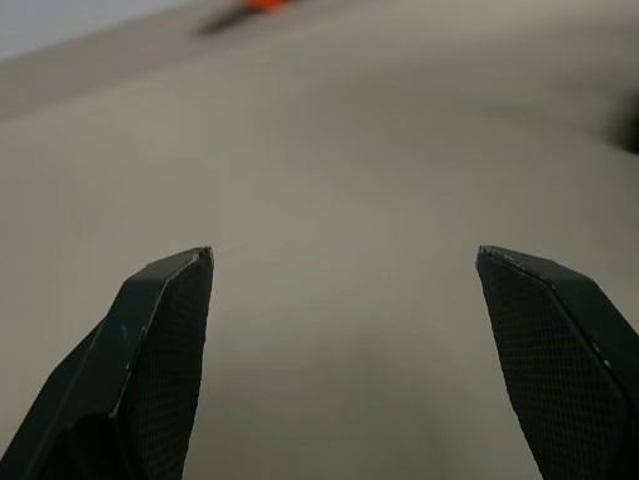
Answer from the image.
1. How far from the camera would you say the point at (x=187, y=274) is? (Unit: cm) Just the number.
8.6
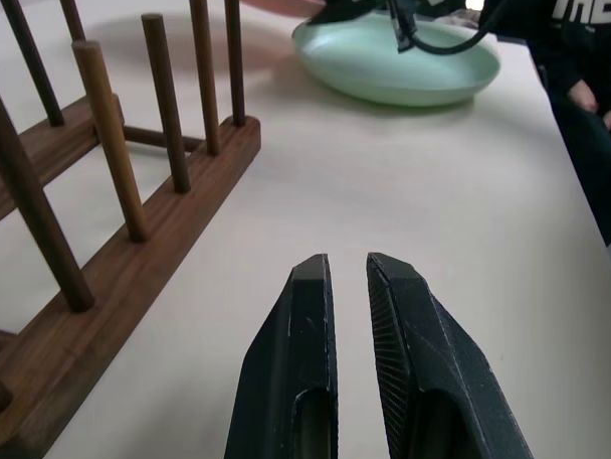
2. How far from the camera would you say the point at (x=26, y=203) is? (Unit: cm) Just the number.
10.9
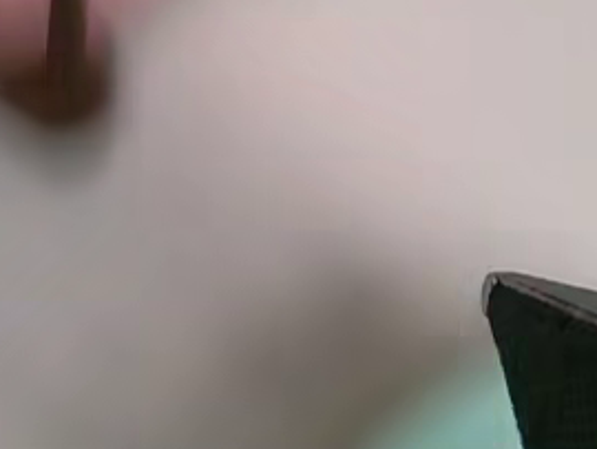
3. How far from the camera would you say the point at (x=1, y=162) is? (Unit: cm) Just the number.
19.2
